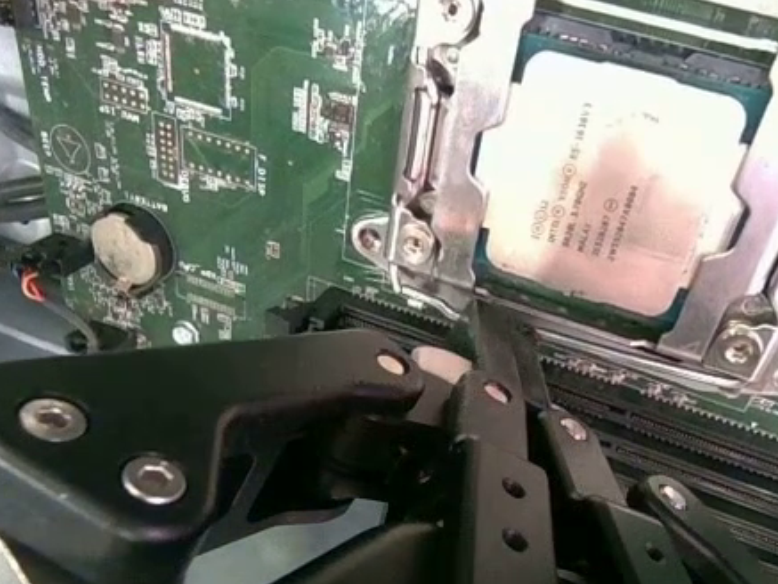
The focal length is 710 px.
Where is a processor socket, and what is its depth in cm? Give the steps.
Pixel: (609, 162)
Opposite edges: (482, 147), (737, 219)
Apparent size = √((737 - 482)² + (219 - 147)²) = 265 px
Real size ≈ 4.9 cm
Depth = focal length · real size / apparent size = 710 · 4.9 / 265 = 13.1 cm
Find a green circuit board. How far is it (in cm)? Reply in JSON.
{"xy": [228, 104], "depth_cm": 15.7}
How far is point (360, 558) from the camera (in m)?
0.082
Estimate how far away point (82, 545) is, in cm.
6.8
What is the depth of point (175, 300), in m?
0.195
